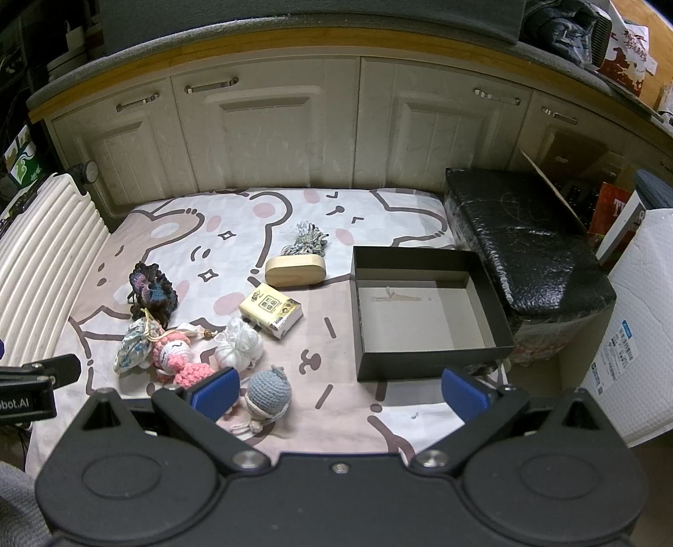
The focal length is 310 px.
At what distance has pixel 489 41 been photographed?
13.87 inches

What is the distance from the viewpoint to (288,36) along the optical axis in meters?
0.365

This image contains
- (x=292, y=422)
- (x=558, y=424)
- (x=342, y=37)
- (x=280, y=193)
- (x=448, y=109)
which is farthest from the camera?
(x=280, y=193)

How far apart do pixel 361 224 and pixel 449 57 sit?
1.178 feet

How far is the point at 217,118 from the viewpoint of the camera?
501 millimetres

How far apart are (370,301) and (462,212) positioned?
0.244m

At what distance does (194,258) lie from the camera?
51.1 centimetres

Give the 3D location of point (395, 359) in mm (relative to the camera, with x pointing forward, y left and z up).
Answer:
(340, -58, -75)

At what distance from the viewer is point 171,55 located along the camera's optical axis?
35.6 centimetres

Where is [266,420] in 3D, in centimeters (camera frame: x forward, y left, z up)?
(32.1, 8.6, -14.3)

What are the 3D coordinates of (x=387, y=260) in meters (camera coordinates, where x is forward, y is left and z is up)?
(0.464, -0.066, 0.047)

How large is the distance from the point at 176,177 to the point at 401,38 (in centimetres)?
54.3

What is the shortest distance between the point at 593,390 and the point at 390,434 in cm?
40.5

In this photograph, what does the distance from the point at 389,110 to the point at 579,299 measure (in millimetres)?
468

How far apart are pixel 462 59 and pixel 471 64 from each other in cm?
2.4

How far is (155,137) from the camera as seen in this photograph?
508 millimetres

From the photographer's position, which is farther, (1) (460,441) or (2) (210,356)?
(2) (210,356)

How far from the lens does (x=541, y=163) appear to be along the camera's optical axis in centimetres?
57.8

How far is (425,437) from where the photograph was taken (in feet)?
1.077

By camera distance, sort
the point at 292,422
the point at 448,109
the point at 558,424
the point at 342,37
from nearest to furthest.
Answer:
1. the point at 558,424
2. the point at 292,422
3. the point at 342,37
4. the point at 448,109

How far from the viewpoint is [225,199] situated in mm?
613

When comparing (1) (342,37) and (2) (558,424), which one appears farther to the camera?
(1) (342,37)
